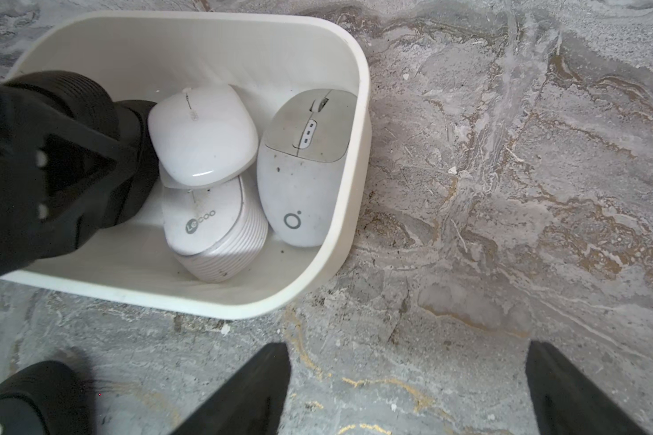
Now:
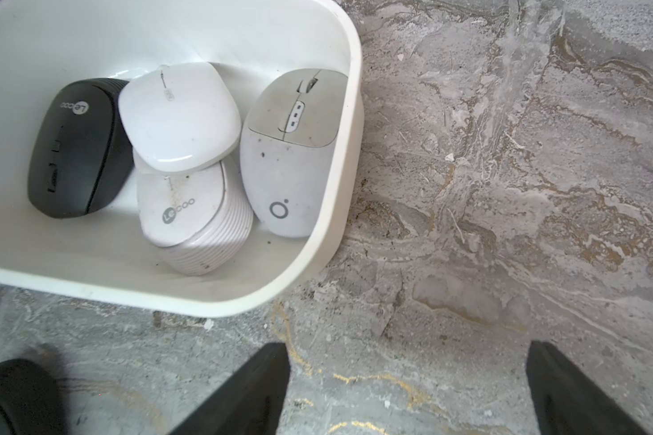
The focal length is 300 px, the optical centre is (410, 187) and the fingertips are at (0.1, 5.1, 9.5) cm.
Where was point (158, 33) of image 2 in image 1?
[183, 59]
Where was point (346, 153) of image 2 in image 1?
[356, 168]
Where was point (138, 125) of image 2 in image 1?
[166, 143]
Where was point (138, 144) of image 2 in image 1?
[165, 161]
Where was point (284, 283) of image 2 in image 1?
[297, 289]
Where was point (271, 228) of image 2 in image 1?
[284, 238]
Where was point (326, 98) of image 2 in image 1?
[337, 116]
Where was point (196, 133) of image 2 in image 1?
[217, 150]
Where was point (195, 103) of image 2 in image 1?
[216, 123]
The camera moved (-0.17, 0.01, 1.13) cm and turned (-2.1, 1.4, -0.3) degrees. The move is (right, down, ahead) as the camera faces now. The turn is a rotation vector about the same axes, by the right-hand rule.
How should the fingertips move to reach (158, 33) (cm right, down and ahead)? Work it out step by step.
Match in image 1: (183, 59)
Lens distortion: small
With the camera's turn undone = (183, 59) rotated by (2.1, -1.4, 0.3) degrees = (168, 42)
Disparity in x = 168 - 158 = 10 px
Pixels from centre = 168 - 410 = -242 px
Depth = (focal length × move right - pixels from centre × move ahead) / disparity = (300 × (-0.17) - (-242) × 1.13) / 10 = (-51 - (-273.46)) / 10 = 222.46 / 10 = 22.2 cm
Right of the camera ≈ -18.7 cm
Down from the camera ≈ -10.6 cm
Offset = (right, down, depth) - fingertips = (-18.7, -10.6, 22.2) - (0.1, 5.1, 9.5) = (-18.8, -15.7, 12.7) cm
Between the fingers? no
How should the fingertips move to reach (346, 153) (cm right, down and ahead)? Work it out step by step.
Match in image 1: (356, 168)
Lens distortion: small
With the camera's turn undone = (356, 168) rotated by (2.1, -1.4, 0.3) degrees = (348, 157)
Disparity in y = 157 - 153 = 4 px, too small to triangulate
Depth ≈ 14.5 cm
Right of the camera = (x - centre x) × depth / focal length = (346 - 410) × 14.5 / 300 = -3.1 cm
Down from the camera = (y - centre y) × depth / focal length = (153 - 187) × 14.5 / 300 = -1.6 cm
Offset = (right, down, depth) - fingertips = (-3.1, -1.6, 14.5) - (0.1, 5.1, 9.5) = (-3.2, -6.7, 5.0) cm
Between the fingers? no
